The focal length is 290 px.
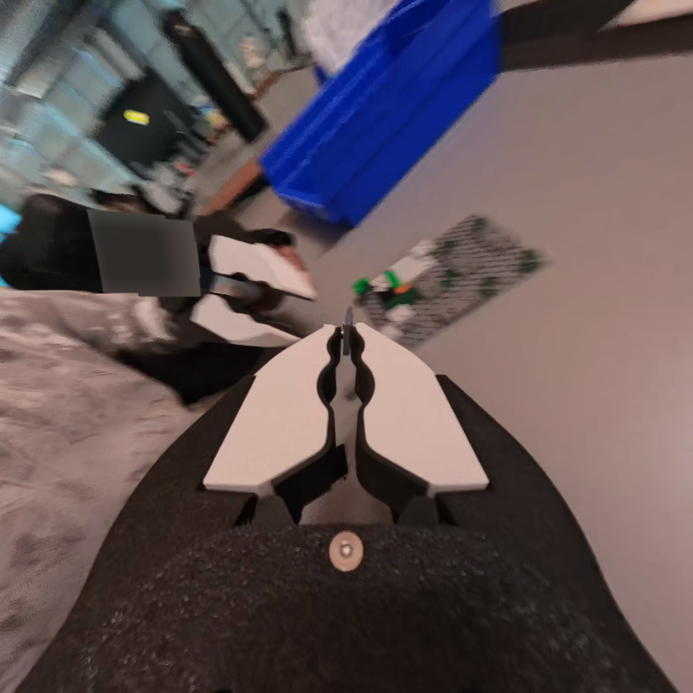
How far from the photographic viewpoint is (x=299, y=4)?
466.0 centimetres

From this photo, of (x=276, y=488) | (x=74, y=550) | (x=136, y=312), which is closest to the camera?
(x=276, y=488)

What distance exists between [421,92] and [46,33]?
6.16m

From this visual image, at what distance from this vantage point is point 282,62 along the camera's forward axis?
4245 mm

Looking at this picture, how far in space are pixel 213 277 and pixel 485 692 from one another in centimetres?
25.8

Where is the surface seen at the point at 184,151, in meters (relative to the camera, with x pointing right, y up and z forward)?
(-2.548, 3.077, 4.586)

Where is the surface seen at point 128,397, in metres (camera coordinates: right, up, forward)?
(-0.217, -0.051, 0.289)

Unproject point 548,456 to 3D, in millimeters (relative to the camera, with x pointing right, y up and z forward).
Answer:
(104, -57, 150)

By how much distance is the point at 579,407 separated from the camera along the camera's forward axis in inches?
6.02

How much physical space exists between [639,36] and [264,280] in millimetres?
406

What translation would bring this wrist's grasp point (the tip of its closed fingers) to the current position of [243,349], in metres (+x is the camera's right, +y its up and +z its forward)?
(-0.124, -0.012, 0.205)

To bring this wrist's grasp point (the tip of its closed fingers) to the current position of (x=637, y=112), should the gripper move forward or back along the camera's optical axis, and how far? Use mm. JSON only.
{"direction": "forward", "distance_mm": 81}

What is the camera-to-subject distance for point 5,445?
0.638ft

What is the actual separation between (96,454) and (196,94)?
6248 millimetres

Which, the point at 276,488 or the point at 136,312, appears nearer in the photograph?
the point at 276,488

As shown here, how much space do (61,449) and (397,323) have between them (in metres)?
0.27

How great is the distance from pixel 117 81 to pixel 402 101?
20.924 feet

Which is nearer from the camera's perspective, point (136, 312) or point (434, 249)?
point (434, 249)

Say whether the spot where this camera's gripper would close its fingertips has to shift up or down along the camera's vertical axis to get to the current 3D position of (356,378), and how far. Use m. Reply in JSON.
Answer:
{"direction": "down", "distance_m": 0.020}

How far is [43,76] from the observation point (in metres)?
3.92

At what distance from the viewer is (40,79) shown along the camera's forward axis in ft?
12.85

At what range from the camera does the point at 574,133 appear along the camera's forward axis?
9.86 inches

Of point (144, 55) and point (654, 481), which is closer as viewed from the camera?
point (654, 481)

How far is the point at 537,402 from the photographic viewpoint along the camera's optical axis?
6.49 inches

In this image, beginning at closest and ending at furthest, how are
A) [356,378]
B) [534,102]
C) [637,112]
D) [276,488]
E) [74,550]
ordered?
1. [276,488]
2. [356,378]
3. [74,550]
4. [637,112]
5. [534,102]

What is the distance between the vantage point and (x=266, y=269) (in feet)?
0.64

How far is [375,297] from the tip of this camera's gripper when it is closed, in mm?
146
